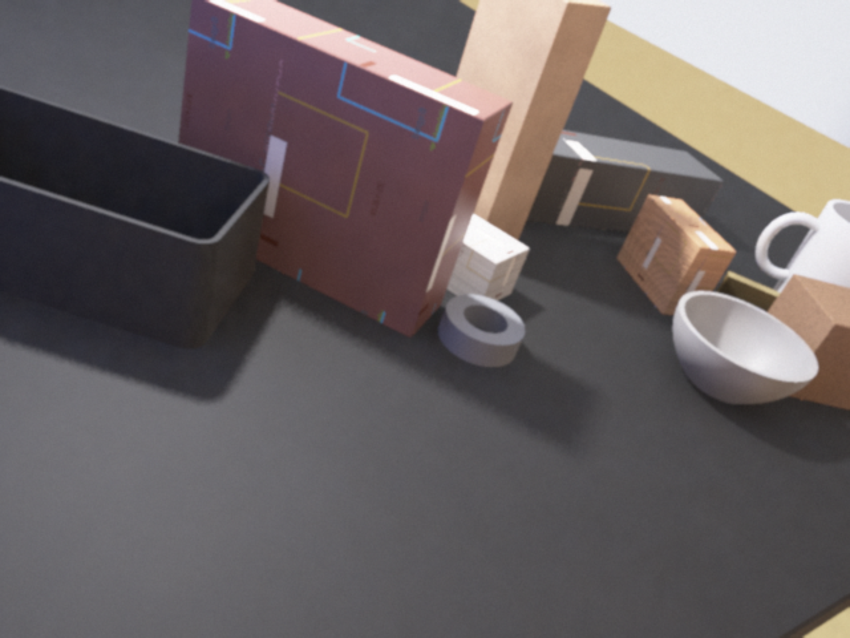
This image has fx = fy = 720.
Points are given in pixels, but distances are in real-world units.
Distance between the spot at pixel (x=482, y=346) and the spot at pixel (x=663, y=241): 0.237 m
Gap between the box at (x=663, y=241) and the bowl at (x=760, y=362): 0.030 m
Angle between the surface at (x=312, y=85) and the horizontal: 90 deg
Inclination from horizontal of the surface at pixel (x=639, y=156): 0 deg
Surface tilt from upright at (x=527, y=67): 0 deg
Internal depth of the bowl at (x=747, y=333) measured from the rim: 0.041 m
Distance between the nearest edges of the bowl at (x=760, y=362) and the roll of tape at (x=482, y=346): 0.116 m
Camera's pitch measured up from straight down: 57 deg
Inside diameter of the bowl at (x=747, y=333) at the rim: 0.097 m
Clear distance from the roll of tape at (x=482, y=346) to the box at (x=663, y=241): 0.170 m
